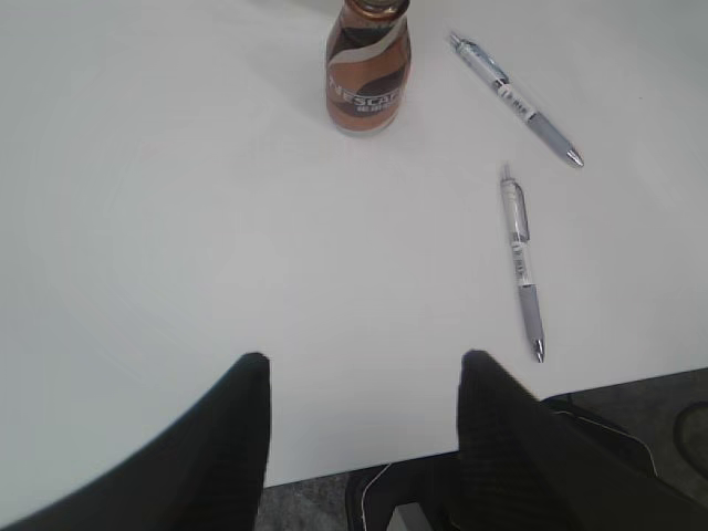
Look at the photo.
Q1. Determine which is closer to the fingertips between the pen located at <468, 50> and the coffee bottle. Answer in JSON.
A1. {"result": "coffee bottle"}

